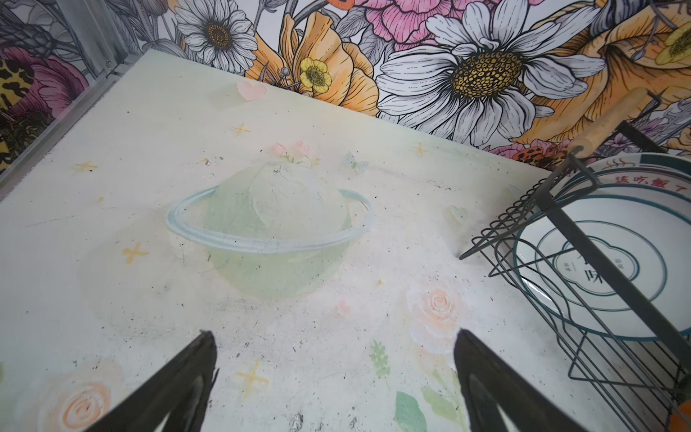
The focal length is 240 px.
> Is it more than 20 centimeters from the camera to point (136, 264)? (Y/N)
Y
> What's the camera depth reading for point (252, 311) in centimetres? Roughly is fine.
27 centimeters
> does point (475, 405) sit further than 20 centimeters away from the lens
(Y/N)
N
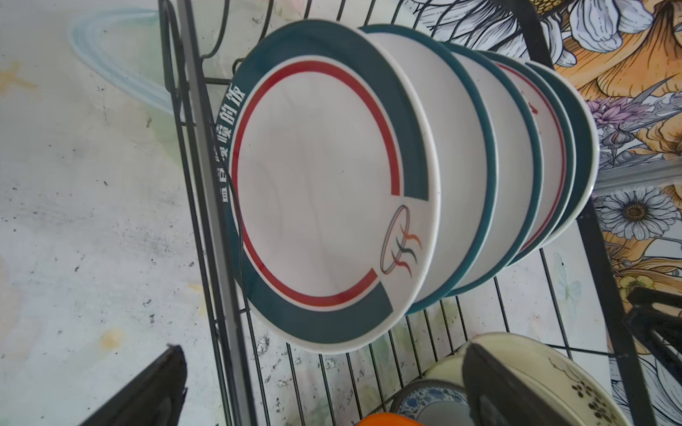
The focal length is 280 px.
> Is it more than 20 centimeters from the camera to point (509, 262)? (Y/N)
N
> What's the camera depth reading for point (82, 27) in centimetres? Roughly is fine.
19 centimeters
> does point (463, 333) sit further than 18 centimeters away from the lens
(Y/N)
Y
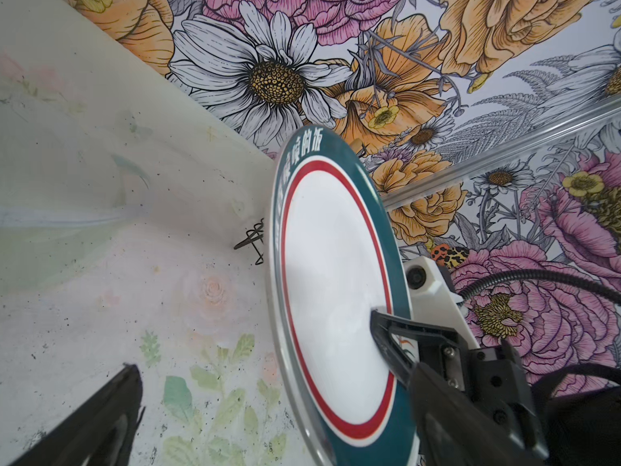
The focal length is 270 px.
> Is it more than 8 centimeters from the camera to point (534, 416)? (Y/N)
Y
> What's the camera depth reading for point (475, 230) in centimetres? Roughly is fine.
81 centimeters
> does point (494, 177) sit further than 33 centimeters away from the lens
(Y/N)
Y
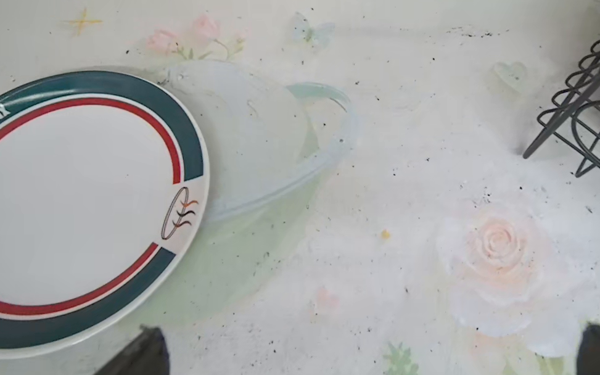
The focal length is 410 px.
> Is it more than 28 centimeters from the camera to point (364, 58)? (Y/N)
Y
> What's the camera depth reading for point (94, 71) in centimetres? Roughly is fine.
34 centimeters
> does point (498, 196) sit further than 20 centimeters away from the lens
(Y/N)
Y
